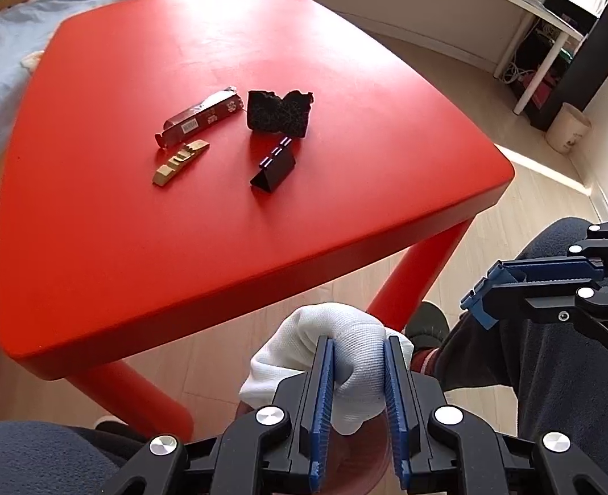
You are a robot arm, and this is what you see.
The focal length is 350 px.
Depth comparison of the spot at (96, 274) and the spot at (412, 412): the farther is the spot at (96, 274).
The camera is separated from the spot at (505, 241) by 95cm.
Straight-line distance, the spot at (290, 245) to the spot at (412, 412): 17cm.
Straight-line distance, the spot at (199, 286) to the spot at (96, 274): 7cm.
